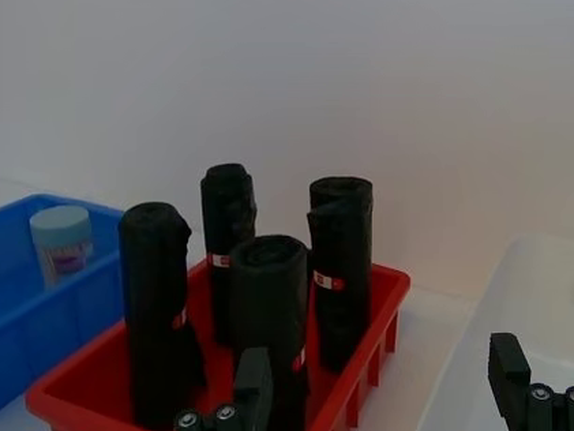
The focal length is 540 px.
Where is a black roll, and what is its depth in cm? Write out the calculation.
Location: (165, 353)
Edges: (126, 319), (184, 315)
Span in pixels = √((184 - 126)² + (319 - 315)²) = 58 px
True span ≈ 3.6 cm
Distance from the camera = focal length × true span / span in pixels = 540 × 3.6 / 58 = 33.5 cm
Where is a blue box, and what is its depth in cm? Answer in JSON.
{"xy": [4, 329], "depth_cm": 37.5}
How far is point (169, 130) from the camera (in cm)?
63.2
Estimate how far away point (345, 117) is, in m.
0.544
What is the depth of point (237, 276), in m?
0.292
